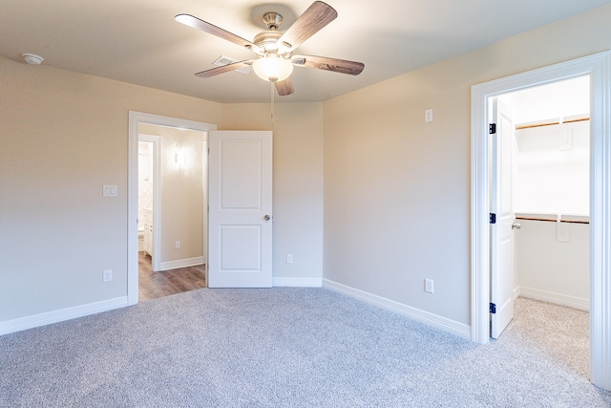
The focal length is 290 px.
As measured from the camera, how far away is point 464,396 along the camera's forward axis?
1755mm

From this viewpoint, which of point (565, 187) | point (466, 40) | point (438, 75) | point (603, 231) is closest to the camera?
point (603, 231)

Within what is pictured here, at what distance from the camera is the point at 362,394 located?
176 cm

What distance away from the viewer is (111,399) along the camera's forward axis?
1.70 meters

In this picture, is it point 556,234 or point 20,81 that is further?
point 556,234

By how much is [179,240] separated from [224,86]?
273cm

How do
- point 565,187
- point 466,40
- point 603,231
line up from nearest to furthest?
point 603,231
point 466,40
point 565,187

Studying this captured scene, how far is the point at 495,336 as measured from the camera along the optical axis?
2.42 m

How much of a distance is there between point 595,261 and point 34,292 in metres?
4.34

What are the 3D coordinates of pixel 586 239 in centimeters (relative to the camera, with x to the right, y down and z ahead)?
(288, 36, 302)

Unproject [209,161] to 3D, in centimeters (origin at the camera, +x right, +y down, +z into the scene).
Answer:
(-122, -54, 373)

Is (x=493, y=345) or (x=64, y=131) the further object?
(x=64, y=131)

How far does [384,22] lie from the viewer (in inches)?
77.7

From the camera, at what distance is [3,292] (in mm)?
2520

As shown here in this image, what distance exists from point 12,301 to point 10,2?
233cm

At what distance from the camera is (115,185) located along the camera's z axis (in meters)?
3.07

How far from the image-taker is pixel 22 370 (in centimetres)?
199

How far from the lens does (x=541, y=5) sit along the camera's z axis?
179 cm

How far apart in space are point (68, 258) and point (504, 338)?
3.98 meters

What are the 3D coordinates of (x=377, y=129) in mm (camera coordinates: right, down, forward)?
(766, -792, 3133)

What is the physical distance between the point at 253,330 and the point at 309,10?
7.81 ft

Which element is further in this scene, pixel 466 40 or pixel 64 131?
pixel 64 131

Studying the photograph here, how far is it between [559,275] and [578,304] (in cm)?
30
